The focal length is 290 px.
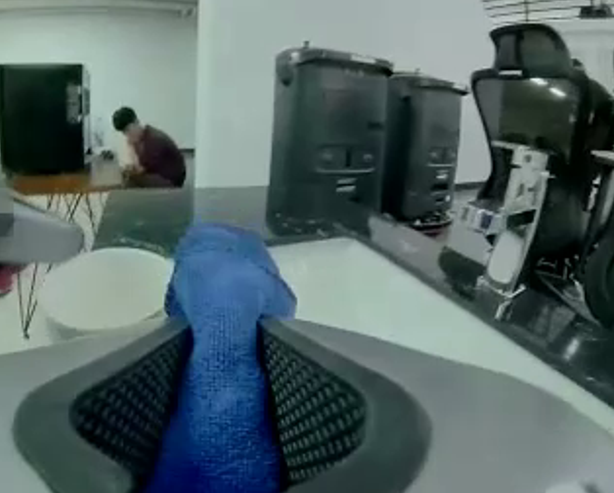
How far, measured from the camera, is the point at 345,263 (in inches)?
17.96

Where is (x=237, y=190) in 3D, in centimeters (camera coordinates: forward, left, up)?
(61.8, 14.8, 11.8)

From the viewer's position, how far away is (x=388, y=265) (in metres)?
0.434

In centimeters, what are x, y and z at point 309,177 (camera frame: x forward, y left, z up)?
(129.2, -1.9, 30.3)

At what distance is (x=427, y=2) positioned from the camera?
6.520 ft

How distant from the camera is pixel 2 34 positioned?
1.724m

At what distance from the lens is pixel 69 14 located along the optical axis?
210.5 centimetres

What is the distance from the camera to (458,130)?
184.3 centimetres

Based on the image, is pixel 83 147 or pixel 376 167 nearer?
pixel 83 147

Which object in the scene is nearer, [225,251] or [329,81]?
[225,251]

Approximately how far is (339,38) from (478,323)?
5.467ft

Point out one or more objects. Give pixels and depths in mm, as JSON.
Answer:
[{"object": "mug", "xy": [110, 286], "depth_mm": 139}]

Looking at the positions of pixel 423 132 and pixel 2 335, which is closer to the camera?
pixel 2 335

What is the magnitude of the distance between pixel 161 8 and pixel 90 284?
424.8 centimetres

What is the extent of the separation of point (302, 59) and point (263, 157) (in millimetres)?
510

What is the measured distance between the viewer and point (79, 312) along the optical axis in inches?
4.55

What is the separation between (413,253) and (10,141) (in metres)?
1.452

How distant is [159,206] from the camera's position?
467 mm
